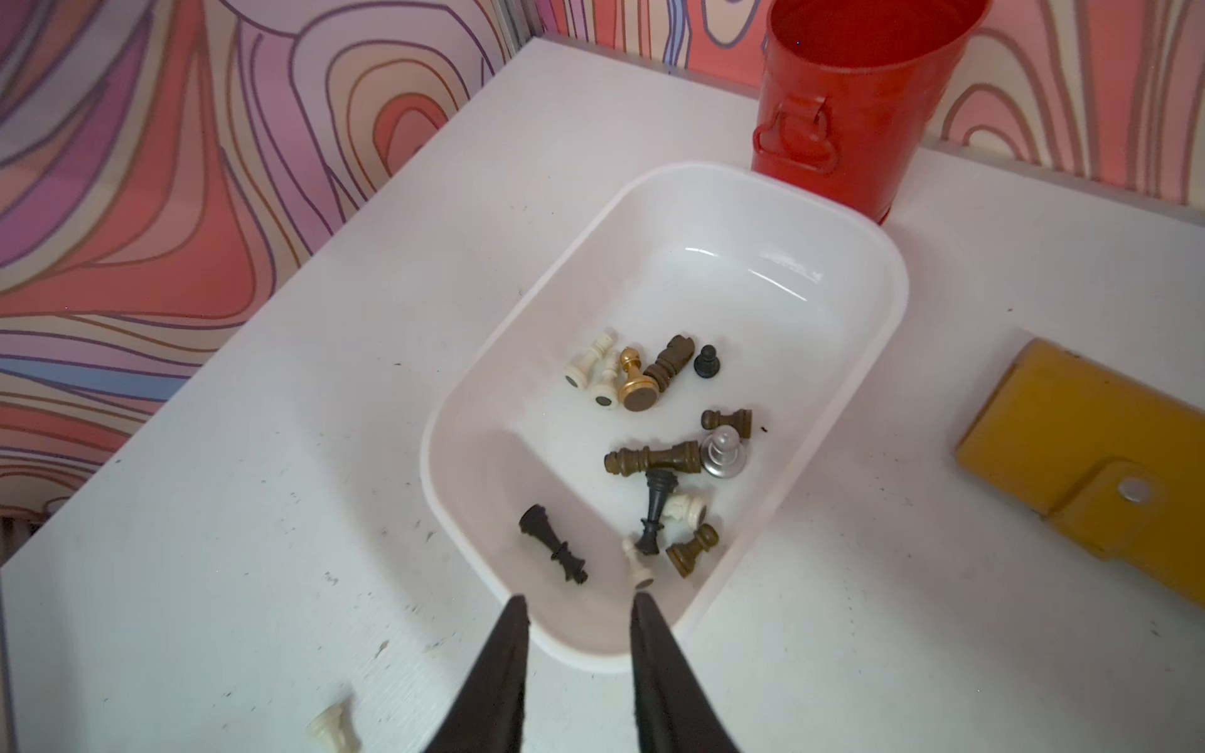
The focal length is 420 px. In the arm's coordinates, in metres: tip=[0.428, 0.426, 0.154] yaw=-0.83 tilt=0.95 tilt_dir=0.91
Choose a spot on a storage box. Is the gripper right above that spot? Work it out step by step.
Storage box: at (716, 248)
Where the gripper would land: (648, 609)
Offset right in the image ≈ 0.062 m
Offset up in the image ≈ 0.213 m
Image right, in the arm's axes = (cos(yaw), sin(yaw)) = (cos(-0.83), sin(-0.83)) = (0.675, -0.738)
Image up, in the arm's axes = (-sin(yaw), cos(yaw)) = (0.738, 0.675)
Move = offset right × image right + offset up × image up = 0.062 × (0.675, -0.738) + 0.213 × (0.738, 0.675) = (0.199, 0.098) m
Goal = tip + move = (0.428, 0.426) + (0.199, 0.098) = (0.627, 0.524) m
Length of the move = √(0.199² + 0.098²) = 0.222 m
Lined up (within 0.02 m)? 0.222 ≥ 0.02, so no
